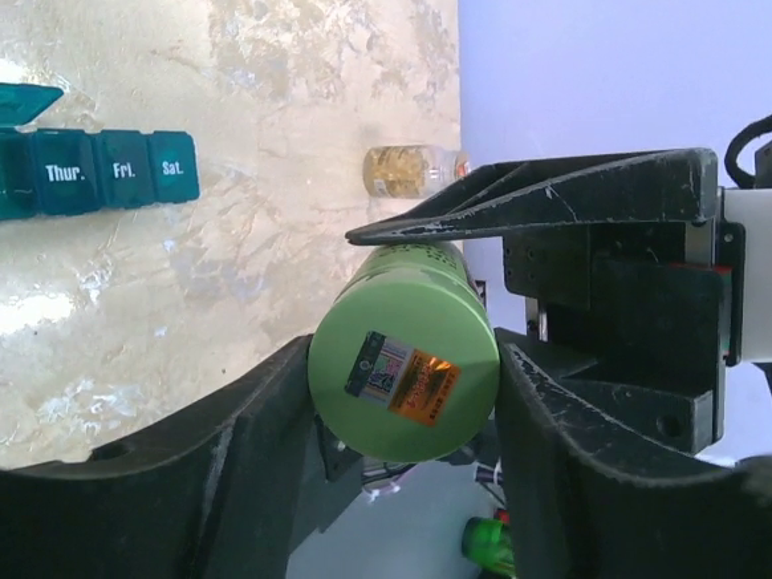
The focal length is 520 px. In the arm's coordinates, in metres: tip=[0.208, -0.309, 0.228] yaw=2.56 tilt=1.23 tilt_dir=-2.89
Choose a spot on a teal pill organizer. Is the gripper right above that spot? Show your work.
Teal pill organizer: at (57, 173)
Spot straight below the gripper: (12, 297)
Offset right in the picture: about 0.008 m
Offset up in the picture: about 0.058 m
Picture right, in the arm's axes = (cos(yaw), sin(yaw)) = (cos(2.56), sin(2.56)) = (-0.836, 0.549)
Picture up, in the arm's axes = (-sin(yaw), cos(yaw)) = (-0.549, -0.836)
Move = offset right * picture right + offset up * picture up = 0.008 * (-0.836, 0.549) + 0.058 * (-0.549, -0.836) = (-0.039, -0.044) m
New position = tip + move = (0.208, -0.309) + (-0.039, -0.044) = (0.169, -0.353) m
Length of the move = sqrt((-0.039)^2 + (-0.044)^2) = 0.059 m
Lined up (within 0.02 m)? 0.059 >= 0.02, so no
